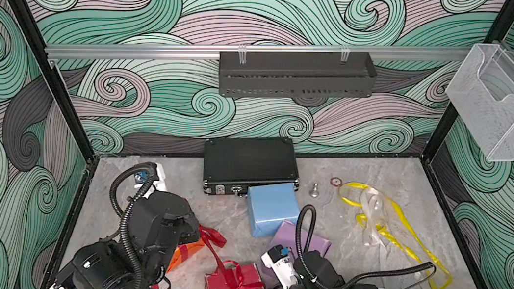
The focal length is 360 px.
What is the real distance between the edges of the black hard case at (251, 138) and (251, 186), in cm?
20.2
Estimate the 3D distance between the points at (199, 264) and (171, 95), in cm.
52.4
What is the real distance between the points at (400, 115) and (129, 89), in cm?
87.3
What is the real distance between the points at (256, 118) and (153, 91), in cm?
33.6
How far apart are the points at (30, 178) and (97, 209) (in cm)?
21.0
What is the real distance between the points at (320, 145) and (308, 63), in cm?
34.8
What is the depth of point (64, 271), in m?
0.431
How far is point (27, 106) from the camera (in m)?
0.934
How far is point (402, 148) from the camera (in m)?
1.275
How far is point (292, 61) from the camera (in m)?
0.975
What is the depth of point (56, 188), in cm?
107.9
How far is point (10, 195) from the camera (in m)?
0.867
